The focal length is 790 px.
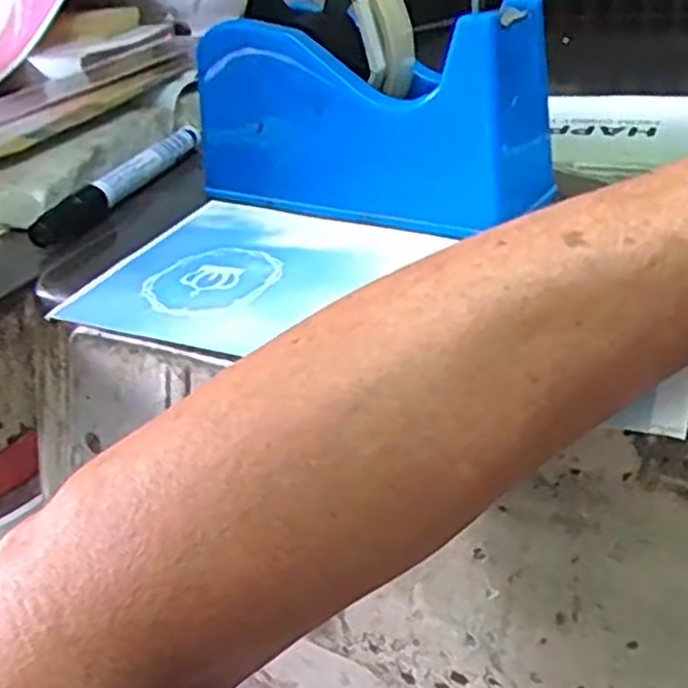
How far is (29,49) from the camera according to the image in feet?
2.267

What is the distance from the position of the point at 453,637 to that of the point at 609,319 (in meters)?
0.129

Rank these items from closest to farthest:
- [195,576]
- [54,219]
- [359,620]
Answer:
[195,576] → [359,620] → [54,219]

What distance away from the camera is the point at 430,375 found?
18.0 cm

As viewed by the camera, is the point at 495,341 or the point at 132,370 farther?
the point at 132,370

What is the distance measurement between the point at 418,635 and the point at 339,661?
7.8 centimetres

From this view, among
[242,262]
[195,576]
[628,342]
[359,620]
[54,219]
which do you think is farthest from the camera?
[54,219]

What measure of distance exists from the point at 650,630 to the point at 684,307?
100 millimetres

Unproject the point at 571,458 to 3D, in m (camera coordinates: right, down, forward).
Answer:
(0.066, 0.033, 0.230)

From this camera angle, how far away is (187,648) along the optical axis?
0.562 feet

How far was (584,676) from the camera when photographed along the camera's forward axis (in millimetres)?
241

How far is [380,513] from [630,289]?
0.078 meters

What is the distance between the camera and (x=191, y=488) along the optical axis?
175 millimetres

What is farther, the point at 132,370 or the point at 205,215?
the point at 205,215

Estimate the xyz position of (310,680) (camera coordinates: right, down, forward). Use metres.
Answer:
(-0.015, 0.148, 0.348)

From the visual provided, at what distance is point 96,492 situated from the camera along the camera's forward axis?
183 millimetres

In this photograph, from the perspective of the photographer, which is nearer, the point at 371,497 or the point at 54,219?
the point at 371,497

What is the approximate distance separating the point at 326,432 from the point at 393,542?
3.1cm

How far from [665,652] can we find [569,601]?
0.029m

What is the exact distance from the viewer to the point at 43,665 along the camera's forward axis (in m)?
0.165

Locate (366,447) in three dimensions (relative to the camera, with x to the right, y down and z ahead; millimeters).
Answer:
(5, 23, 176)

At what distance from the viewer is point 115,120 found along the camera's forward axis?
18.50 inches

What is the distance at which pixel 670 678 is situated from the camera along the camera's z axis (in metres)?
0.230
